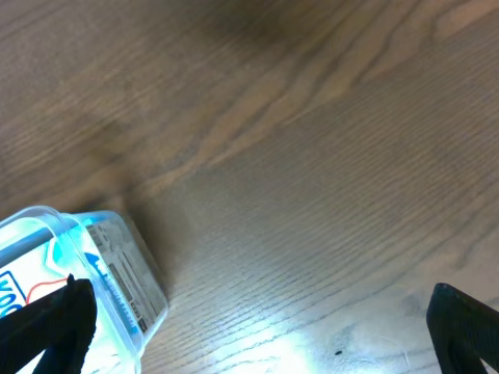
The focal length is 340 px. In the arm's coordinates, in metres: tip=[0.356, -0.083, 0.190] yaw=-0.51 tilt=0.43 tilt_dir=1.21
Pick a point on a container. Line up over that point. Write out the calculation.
Container: at (10, 265)
Where the gripper would land: (277, 226)
Offset right in the image: about -0.221 m
Offset up in the image: about -0.033 m
Image right, in the arm's axes = (cos(yaw), sin(yaw)) = (cos(-0.51), sin(-0.51)) = (0.873, -0.488)
Image up, in the arm's axes = (-sin(yaw), cos(yaw)) = (0.488, 0.873)
Move = offset right * image right + offset up * image up = -0.221 * (0.873, -0.488) + (-0.033) * (0.488, 0.873) = (-0.209, 0.079) m
Goal = tip + move = (0.356, -0.083) + (-0.209, 0.079) = (0.147, -0.004) m
Distance to move = sqrt((-0.209)^2 + 0.079^2) = 0.223 m
Already lined up (within 0.02 m)? 0.223 >= 0.02, so no
